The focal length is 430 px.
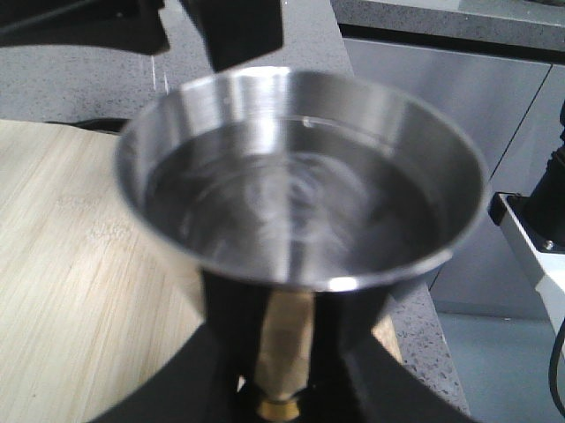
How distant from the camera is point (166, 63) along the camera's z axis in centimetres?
40.0

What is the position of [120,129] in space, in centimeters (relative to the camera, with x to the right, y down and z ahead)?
(-10.9, -4.3, 29.3)

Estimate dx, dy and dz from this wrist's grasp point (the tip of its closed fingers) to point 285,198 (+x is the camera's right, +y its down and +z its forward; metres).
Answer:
(0.001, -0.032, 0.000)

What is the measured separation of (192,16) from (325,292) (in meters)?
0.08

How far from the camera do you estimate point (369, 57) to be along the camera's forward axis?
73.6 cm

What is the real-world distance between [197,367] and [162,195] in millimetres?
42

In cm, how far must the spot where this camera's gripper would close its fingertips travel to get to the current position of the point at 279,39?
7.5

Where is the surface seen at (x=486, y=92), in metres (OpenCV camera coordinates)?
(0.361, -0.180, 0.778)

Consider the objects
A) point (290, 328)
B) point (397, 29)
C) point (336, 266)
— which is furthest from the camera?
point (397, 29)

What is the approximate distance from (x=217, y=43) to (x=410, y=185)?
5.9cm

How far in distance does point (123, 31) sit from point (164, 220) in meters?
0.06

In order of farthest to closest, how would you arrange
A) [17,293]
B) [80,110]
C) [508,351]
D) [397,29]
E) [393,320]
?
[508,351] → [397,29] → [80,110] → [393,320] → [17,293]

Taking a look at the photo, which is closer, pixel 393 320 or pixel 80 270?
pixel 80 270

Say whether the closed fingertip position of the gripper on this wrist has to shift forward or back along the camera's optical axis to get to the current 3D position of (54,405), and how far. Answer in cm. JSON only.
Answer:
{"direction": "forward", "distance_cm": 3.0}

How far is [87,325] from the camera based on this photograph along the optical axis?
6.68 inches

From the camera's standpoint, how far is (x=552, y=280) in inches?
16.40

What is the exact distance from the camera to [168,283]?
18.9 centimetres

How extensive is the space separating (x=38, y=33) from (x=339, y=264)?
0.340 ft

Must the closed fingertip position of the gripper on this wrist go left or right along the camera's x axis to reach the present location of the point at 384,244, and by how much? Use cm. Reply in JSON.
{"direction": "right", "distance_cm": 2.6}

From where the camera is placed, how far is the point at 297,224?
0.379ft

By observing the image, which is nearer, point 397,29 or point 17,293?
point 17,293

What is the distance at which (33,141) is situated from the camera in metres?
0.25

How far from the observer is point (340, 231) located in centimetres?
11.4

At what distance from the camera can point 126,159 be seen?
0.09 meters

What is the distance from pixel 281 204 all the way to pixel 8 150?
0.20m

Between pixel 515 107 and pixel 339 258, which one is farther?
pixel 515 107

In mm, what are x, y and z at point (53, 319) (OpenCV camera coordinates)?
(-89, 49, 170)
